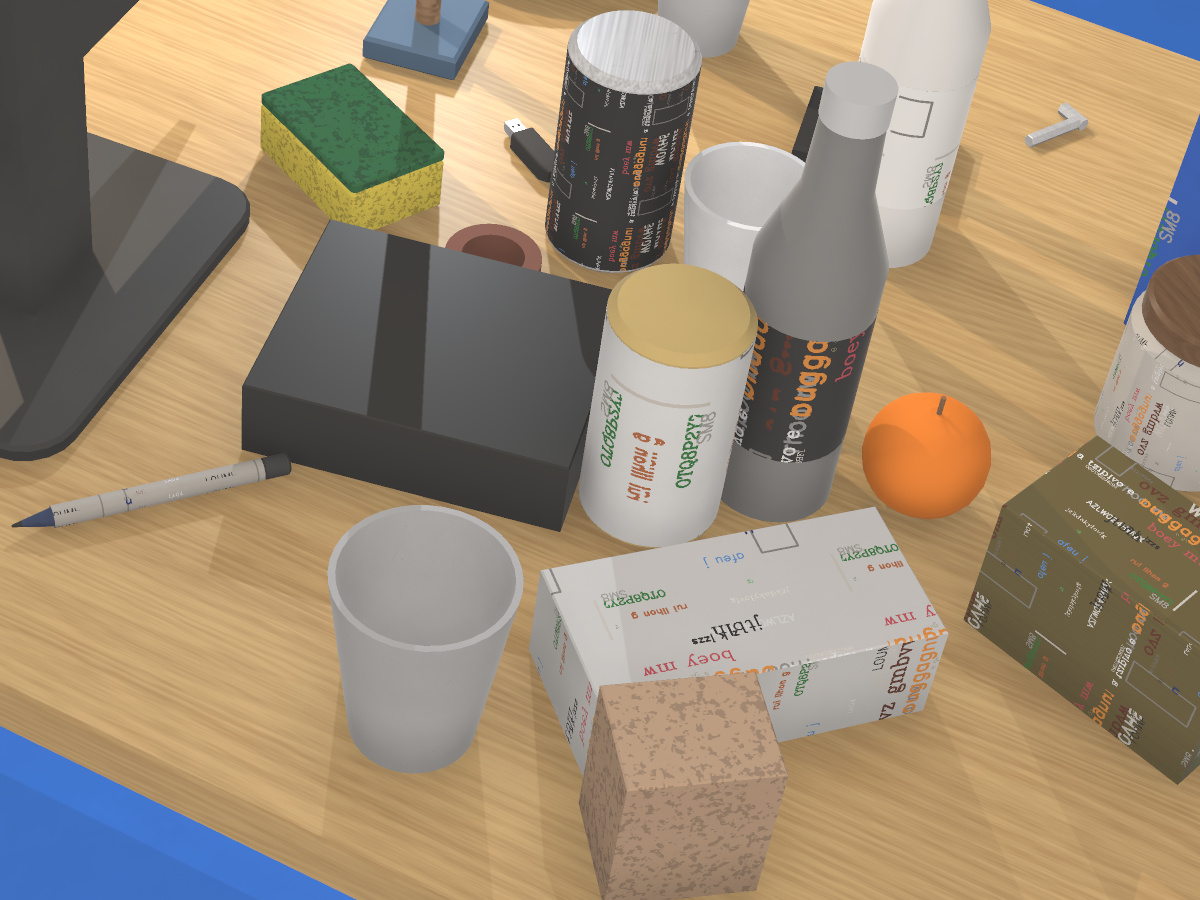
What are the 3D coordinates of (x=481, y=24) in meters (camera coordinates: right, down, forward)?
(-0.067, -0.242, 1.354)

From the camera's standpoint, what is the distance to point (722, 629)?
0.990m

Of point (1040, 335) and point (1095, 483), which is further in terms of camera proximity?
point (1040, 335)

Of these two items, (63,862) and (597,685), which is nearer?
(597,685)

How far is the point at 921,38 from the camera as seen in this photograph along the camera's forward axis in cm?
115.3

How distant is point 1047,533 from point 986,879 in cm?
14.9

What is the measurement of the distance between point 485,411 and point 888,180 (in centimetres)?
26.7

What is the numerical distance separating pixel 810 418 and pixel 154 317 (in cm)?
32.4

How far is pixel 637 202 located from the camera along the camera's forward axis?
1187mm

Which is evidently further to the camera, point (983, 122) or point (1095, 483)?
point (983, 122)

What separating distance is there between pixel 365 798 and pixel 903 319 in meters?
0.413

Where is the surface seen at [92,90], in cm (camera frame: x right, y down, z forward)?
(-27.3, -19.4, 128.1)

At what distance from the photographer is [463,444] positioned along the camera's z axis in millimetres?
1067

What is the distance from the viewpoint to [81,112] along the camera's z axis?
43.76 inches

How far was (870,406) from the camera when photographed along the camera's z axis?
117.6 cm

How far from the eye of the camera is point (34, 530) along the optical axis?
1.056 m

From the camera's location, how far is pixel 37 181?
3.583 feet
